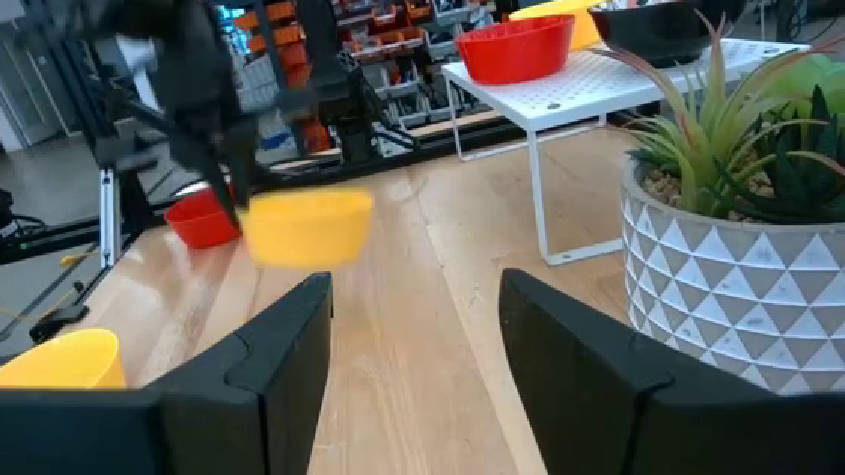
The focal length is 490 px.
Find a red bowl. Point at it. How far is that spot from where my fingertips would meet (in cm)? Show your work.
Where the fingertips would meet: at (412, 290), depth ≈ 10.9 cm
Red bowl: at (515, 52), depth ≈ 46.7 cm
Ahead = object depth - fingertip depth = 46.7 - 10.9 = 35.8 cm
Right of the fingertips ≈ 13.4 cm
Down from the fingertips ≈ -16.6 cm
Straight-line distance = sqrt(ahead^2 + right^2 + down^2) = sqrt(35.8^2 + 13.4^2 + (-16.6)^2) = 41.7 cm
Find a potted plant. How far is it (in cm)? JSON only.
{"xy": [732, 195], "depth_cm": 22.2}
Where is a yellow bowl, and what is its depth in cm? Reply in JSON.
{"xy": [73, 362], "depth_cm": 41.4}
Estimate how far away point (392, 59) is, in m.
2.181
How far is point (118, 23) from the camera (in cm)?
34.8
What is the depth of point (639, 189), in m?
0.255
